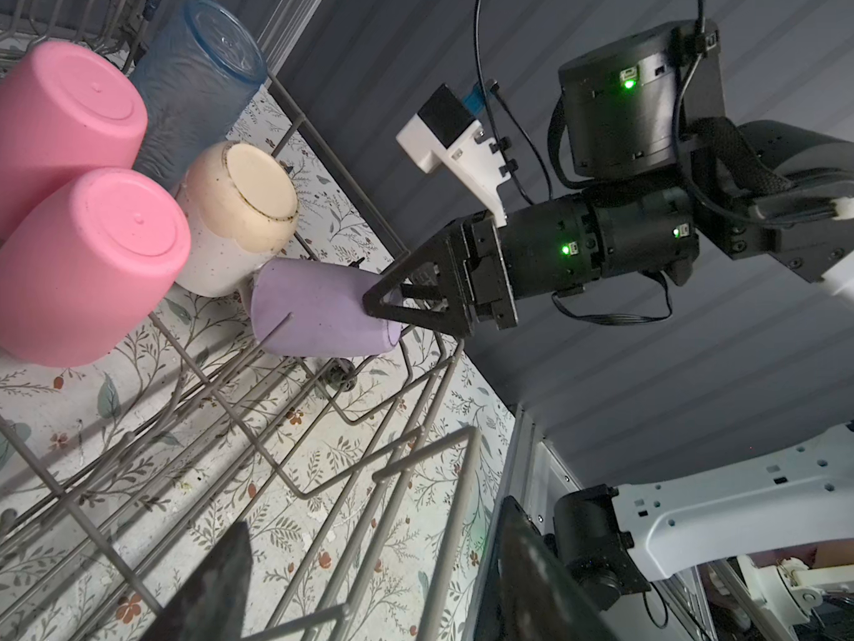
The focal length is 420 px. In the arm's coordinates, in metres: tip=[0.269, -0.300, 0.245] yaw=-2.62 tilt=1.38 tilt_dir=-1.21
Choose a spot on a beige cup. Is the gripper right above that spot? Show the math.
Beige cup: at (235, 197)
Going straight down, the gripper lands: below the picture
Error right in the picture: about -0.048 m
Error up in the picture: about 0.228 m
Picture right, in the arm's axes = (cos(yaw), sin(yaw)) = (cos(-2.62), sin(-2.62)) = (-0.867, -0.498)
Picture up, in the arm's axes = (-sin(yaw), cos(yaw)) = (0.498, -0.867)
Move = error right * picture right + error up * picture up = -0.048 * (-0.867, -0.498) + 0.228 * (0.498, -0.867) = (0.155, -0.174) m
Target = tip + move = (0.269, -0.300) + (0.155, -0.174) = (0.424, -0.474) m
Length of the move = sqrt(0.155^2 + (-0.174)^2) = 0.233 m
Lined up (within 0.02 m)? 0.233 >= 0.02, so no
